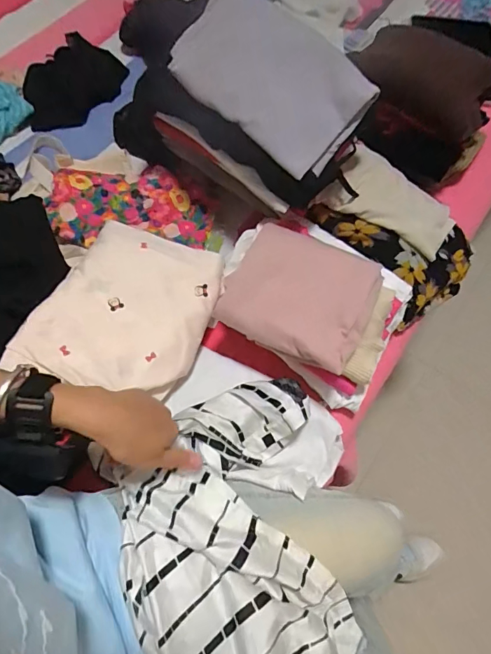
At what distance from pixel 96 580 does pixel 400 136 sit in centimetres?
70.3

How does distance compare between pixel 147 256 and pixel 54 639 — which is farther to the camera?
pixel 147 256

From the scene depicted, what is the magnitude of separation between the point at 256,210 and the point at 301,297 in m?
0.21

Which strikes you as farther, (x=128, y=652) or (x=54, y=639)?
(x=128, y=652)

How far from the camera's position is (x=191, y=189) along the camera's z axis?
26.76 inches

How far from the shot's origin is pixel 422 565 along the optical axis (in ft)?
2.90

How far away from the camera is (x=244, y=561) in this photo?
0.42m

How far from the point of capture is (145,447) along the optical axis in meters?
0.41

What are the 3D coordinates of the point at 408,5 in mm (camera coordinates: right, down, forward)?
(379, -745, 967)

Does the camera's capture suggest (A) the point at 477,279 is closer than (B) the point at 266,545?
No

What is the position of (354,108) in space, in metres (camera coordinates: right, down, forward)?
(0.136, -0.274, 0.525)

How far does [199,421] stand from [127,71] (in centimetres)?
63.3

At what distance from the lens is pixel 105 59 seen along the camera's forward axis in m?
0.74

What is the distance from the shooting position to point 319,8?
87.7cm

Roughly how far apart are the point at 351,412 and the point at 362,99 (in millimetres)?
410

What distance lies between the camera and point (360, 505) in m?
0.52

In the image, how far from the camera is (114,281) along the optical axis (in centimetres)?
54.7

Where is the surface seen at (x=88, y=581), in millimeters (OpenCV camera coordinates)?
(-145, 236, 398)

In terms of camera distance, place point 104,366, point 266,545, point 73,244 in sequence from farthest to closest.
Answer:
point 73,244 → point 104,366 → point 266,545

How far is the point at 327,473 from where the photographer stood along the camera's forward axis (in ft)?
1.87

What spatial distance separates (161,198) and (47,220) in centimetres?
16.9

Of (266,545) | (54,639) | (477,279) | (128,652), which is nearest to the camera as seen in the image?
(54,639)

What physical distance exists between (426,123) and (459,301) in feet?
2.54
